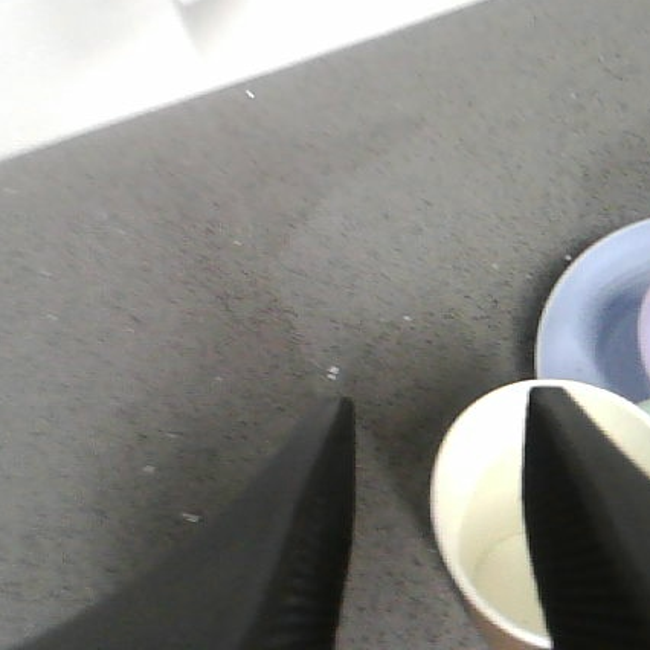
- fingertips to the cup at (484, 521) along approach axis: 0.138 m.
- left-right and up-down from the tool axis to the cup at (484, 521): Right: 0.021 m; down: 0.138 m.
